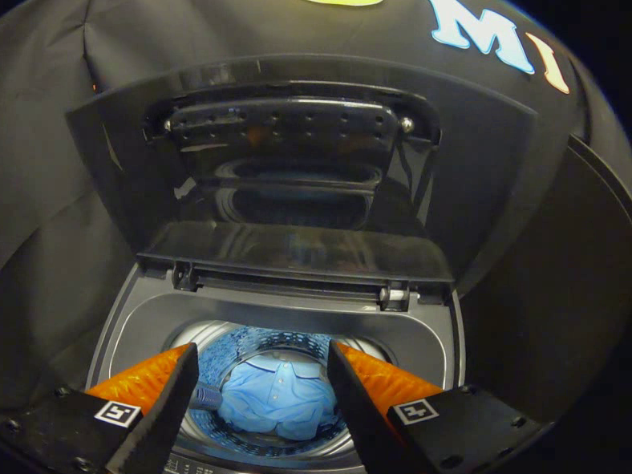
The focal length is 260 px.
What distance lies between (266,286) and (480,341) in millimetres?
279

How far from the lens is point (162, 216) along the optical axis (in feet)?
0.764

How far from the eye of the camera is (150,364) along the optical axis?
0.097 m

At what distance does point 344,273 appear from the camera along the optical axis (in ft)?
0.925

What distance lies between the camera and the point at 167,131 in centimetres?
15.9

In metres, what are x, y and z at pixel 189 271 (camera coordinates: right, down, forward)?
(-0.150, 0.047, 0.286)

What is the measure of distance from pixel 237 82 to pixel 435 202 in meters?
0.182

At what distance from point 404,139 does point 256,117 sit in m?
0.103

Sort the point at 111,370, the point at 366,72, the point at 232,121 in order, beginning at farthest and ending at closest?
the point at 111,370, the point at 232,121, the point at 366,72

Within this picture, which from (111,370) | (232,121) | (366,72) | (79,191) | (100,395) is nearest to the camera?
(100,395)

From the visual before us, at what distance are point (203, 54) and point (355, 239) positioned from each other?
60.1 centimetres

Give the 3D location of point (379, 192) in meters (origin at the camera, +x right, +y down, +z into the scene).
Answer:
(0.051, -0.040, 0.201)

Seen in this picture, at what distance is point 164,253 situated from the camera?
28.4cm

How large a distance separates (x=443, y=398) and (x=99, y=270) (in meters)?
0.740

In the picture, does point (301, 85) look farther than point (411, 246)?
No

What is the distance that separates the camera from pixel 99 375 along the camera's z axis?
18.3cm

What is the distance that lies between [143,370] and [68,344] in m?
0.736

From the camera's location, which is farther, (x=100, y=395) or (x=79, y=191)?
(x=79, y=191)

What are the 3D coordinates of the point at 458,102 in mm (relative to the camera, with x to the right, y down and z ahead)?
(105, -106, 139)

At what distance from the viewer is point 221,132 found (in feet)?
0.537

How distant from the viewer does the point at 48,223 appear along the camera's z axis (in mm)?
355

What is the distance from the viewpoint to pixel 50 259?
14.57 inches

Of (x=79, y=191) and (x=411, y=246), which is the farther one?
(x=79, y=191)
